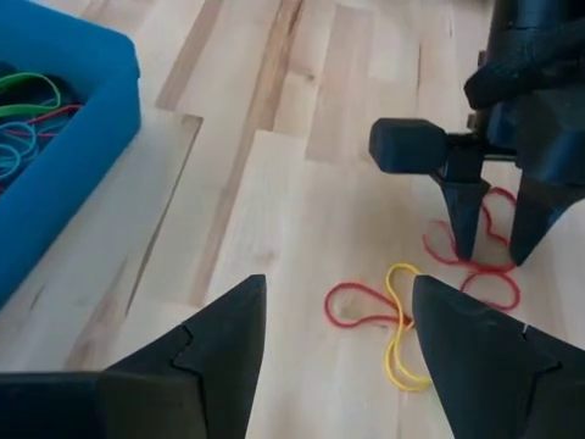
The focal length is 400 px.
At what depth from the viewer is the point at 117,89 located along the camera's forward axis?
0.26m

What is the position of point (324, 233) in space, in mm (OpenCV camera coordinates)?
(24, 10, 288)

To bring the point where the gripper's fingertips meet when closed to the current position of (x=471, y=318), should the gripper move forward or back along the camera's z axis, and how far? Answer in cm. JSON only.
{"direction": "back", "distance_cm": 3.3}

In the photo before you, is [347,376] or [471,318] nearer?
[471,318]

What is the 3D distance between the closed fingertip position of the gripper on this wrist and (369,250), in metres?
0.18

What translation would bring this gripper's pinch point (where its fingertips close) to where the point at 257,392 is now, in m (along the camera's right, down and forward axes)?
(-0.034, 0.082, 0.123)

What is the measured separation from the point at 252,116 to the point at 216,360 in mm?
294

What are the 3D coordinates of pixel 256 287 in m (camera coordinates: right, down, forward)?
(-0.009, 0.016, 0.096)

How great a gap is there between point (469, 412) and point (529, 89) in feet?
0.68

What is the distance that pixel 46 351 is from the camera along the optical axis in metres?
0.23

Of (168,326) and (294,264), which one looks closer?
(168,326)

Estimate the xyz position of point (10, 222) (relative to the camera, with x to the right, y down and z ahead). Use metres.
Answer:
(-0.150, 0.002, 0.214)

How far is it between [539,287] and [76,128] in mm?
330

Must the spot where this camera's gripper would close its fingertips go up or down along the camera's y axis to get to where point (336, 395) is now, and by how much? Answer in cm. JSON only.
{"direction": "down", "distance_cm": 8.6}

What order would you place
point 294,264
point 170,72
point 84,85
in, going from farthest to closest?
point 170,72 → point 84,85 → point 294,264

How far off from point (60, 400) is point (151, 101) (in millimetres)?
331

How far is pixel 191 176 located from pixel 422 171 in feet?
0.55

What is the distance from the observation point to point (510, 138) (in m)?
0.23

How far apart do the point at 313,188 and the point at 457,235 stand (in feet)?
0.37

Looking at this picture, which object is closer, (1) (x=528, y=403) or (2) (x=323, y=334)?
(1) (x=528, y=403)

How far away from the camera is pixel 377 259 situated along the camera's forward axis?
28.2 centimetres

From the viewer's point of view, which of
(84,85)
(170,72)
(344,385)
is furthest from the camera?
(170,72)

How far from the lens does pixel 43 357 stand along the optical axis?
0.752 ft

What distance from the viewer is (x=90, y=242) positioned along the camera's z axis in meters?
0.27

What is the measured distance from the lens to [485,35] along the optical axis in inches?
16.91

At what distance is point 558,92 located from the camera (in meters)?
0.21

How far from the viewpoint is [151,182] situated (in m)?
0.29
